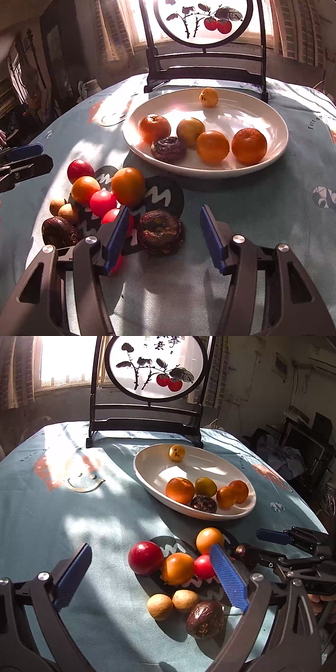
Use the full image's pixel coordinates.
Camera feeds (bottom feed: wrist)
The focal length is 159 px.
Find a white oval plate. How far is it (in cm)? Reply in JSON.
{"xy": [150, 475], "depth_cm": 30.5}
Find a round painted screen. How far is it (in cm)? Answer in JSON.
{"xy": [155, 364], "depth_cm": 33.8}
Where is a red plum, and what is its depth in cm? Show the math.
Pixel: (145, 558)
Edges: (129, 566), (161, 549)
Apparent size = √((161 − 129)² + (566 − 549)²) = 36 px
Real size ≈ 3.8 cm
Depth = focal length × real size ÷ apparent size = 159 × 3.8 ÷ 36 = 16.8 cm
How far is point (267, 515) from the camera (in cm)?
26.9
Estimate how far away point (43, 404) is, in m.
0.75
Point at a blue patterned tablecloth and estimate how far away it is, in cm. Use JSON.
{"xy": [21, 529], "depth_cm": 17.1}
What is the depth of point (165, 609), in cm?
12.3
